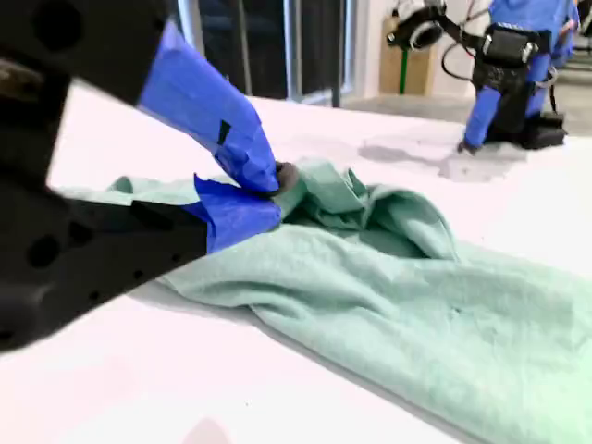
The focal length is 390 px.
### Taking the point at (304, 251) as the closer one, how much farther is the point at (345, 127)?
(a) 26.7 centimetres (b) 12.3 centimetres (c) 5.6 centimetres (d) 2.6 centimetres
(a)

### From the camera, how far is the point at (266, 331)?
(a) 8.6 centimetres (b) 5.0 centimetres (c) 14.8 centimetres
(c)

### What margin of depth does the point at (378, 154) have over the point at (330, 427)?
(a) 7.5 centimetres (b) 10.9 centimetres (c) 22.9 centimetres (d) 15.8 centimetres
(c)

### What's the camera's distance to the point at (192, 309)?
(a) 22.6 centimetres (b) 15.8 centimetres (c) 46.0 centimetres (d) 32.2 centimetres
(b)

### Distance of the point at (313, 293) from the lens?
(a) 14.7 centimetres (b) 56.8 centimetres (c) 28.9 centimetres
(a)

